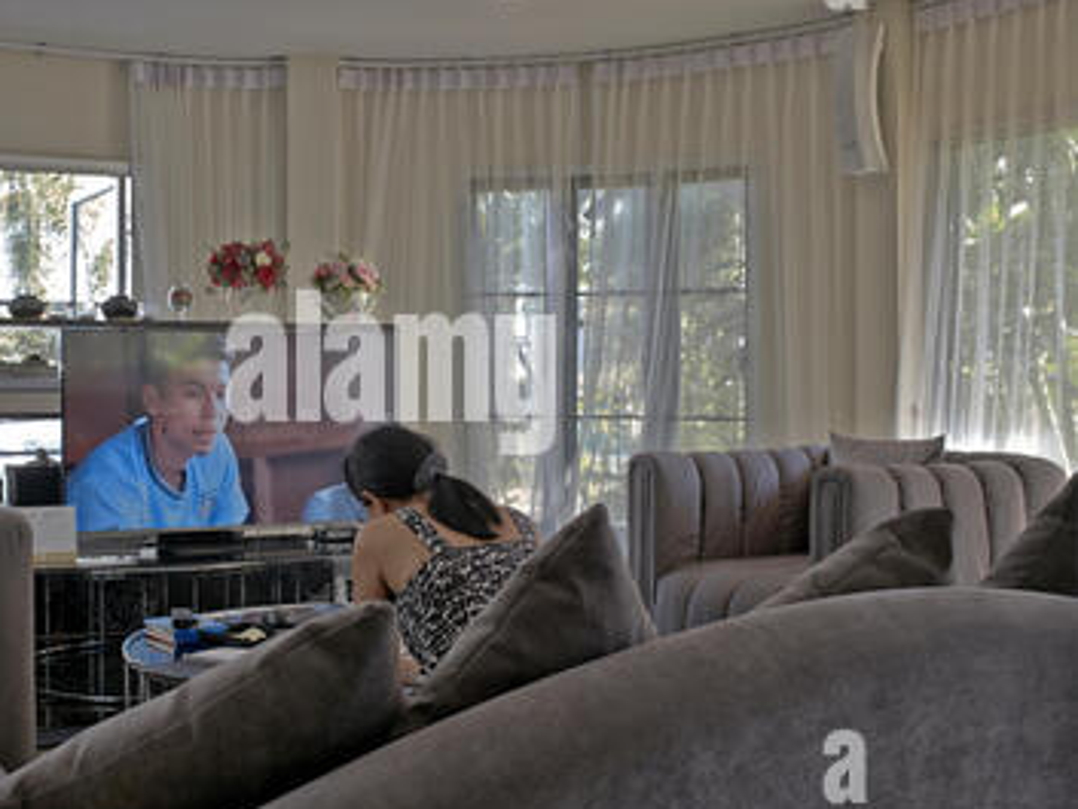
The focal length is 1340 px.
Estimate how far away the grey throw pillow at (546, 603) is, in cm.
144.7
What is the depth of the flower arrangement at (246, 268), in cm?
564.1
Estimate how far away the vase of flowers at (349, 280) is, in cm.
577.1
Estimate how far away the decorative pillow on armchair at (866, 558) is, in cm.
168.9
